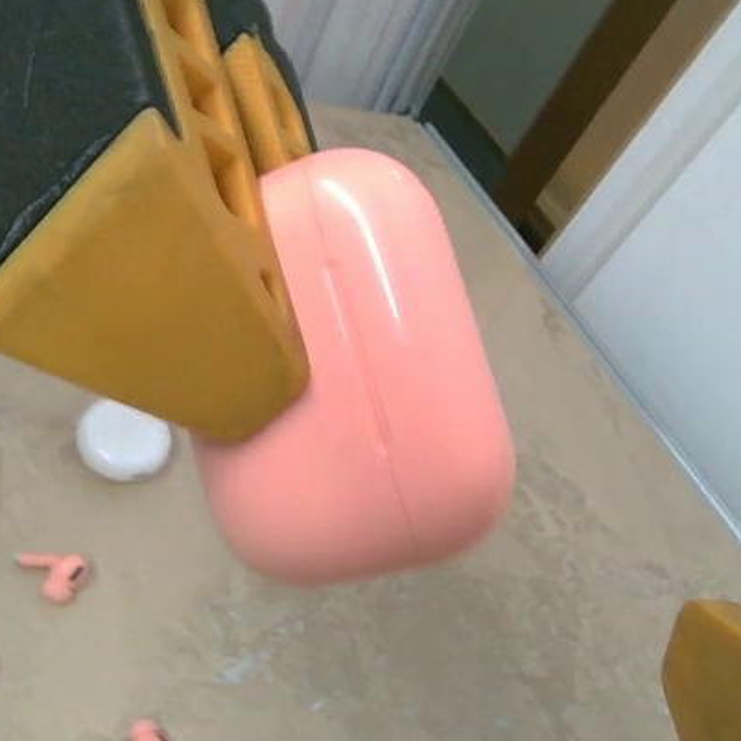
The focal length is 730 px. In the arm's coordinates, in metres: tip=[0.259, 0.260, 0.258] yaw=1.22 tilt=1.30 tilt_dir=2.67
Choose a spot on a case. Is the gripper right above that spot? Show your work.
Case: at (354, 365)
Going straight down, the gripper lands: below the picture
Offset right in the picture ≈ -0.003 m
Offset up in the picture ≈ 0.025 m
Picture right, in the arm's axes = (cos(yaw), sin(yaw)) = (cos(1.22), sin(1.22)) = (0.344, 0.939)
Picture up, in the arm's axes = (-sin(yaw), cos(yaw)) = (-0.939, 0.344)
Move = offset right · picture right + offset up · picture up = -0.003 · (0.344, 0.939) + 0.025 · (-0.939, 0.344) = (-0.025, 0.006) m
New position = tip + move = (0.259, 0.260) + (-0.025, 0.006) = (0.234, 0.266) m
Length of the move = √((-0.025)² + 0.006²) = 0.026 m
Lined up (within 0.02 m)? 0.026 ≥ 0.02, so no
